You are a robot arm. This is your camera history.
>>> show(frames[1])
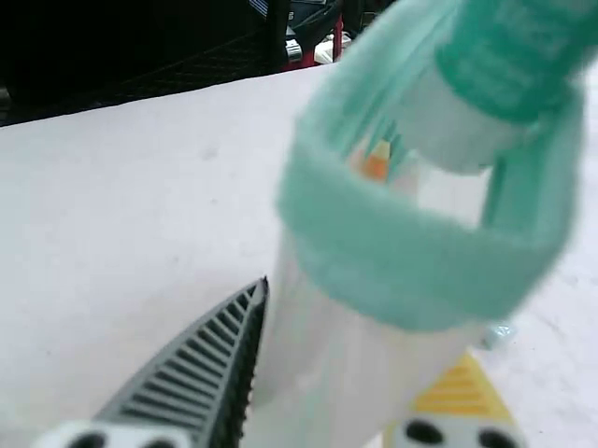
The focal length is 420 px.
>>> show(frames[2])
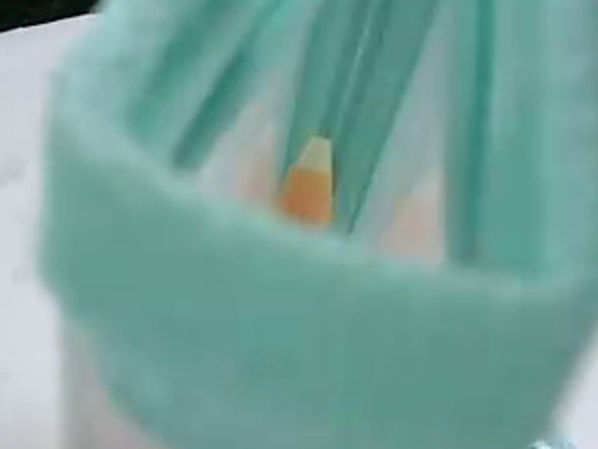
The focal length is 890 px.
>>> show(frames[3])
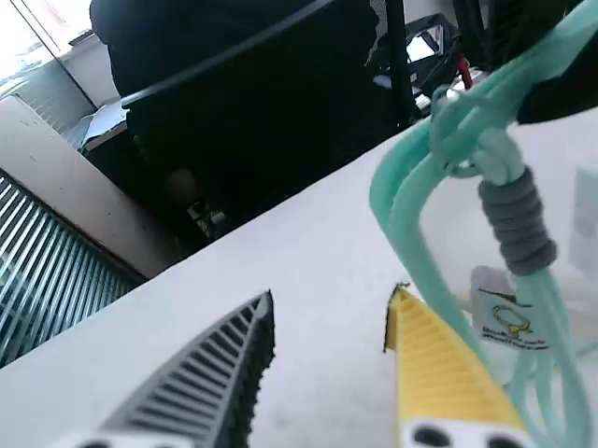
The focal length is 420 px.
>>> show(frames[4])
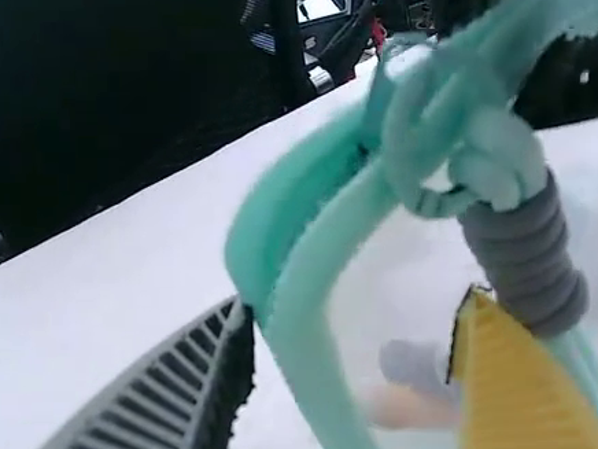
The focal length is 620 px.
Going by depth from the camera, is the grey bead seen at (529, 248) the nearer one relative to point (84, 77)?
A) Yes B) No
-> A) Yes
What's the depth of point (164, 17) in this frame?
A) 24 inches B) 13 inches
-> A) 24 inches
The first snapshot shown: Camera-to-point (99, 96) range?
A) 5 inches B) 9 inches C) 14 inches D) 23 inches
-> D) 23 inches
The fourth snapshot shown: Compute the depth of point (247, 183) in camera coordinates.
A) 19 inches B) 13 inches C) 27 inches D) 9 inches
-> A) 19 inches
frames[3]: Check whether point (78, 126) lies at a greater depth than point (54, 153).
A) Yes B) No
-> A) Yes
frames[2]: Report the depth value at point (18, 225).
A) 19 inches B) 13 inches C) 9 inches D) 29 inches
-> B) 13 inches
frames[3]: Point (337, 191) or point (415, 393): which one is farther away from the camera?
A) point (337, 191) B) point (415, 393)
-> A) point (337, 191)
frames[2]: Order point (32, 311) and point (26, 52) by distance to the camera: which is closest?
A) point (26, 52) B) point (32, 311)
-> B) point (32, 311)
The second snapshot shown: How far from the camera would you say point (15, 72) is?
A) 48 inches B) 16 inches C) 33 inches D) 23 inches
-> B) 16 inches
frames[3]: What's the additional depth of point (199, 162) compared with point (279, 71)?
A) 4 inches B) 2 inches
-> A) 4 inches
